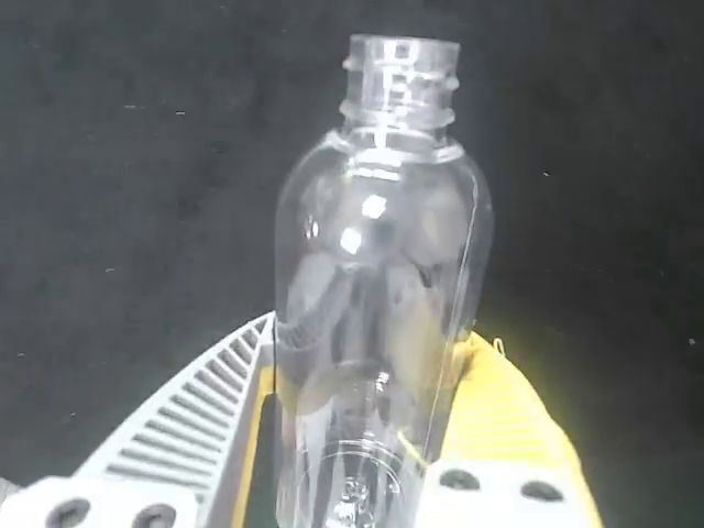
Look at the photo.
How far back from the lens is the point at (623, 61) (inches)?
I'd say 6.1 in.

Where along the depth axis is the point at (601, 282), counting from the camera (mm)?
169 mm or so.

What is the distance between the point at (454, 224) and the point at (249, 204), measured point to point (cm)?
About 10.4 cm, straight-line.

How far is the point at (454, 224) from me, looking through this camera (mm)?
The camera is 95 mm from the point at (454, 224).

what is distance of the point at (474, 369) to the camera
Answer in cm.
Roughly 11.1 cm.

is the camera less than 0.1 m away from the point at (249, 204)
no

